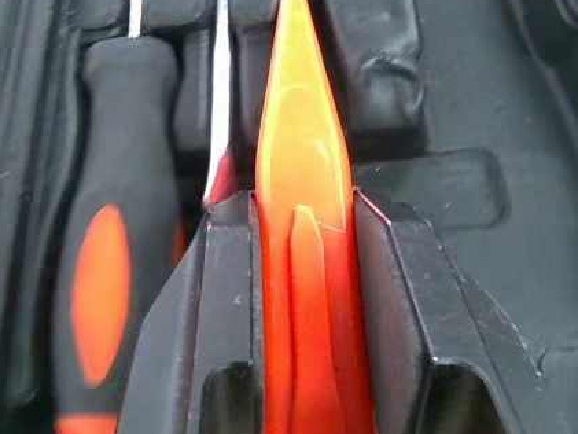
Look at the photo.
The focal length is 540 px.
<question>What's nearer the camera in this picture, the point at [140, 199] or the point at [497, 21]? Answer in a sentence.</question>
<answer>That would be the point at [140, 199].</answer>
<question>In this picture, how far from the camera is the slim orange screwdriver located at [302, 127]? Tell me briefly.</question>
<answer>Looks like 9.7 cm.</answer>
<question>Check whether the distance from the camera to the point at [246, 214] is below 6 cm.</question>
<answer>No</answer>
<question>Tell me the distance between the point at [497, 21] and the slim orange screwdriver located at [302, 127]. Tell me briefly.</question>
<answer>approx 7.4 cm</answer>
<question>If I drew a straight line from the point at [246, 214] to the point at [536, 62], how long would it be? Tell me briefly.</question>
<answer>Somewhere around 8.9 cm.</answer>
<question>Find the real distance, not the image one, between the point at [41, 146] and the point at [140, 199]. Answer in a sentence.</question>
<answer>The distance is about 2.7 cm.</answer>
<question>If I drew a straight line from the point at [420, 203] to the point at [482, 191], how long would it be? Tell me briefly.</question>
<answer>Around 1.4 cm.</answer>
<question>The point at [41, 146] — depth? Tell me briefly.</question>
<answer>Looks like 11.5 cm.</answer>
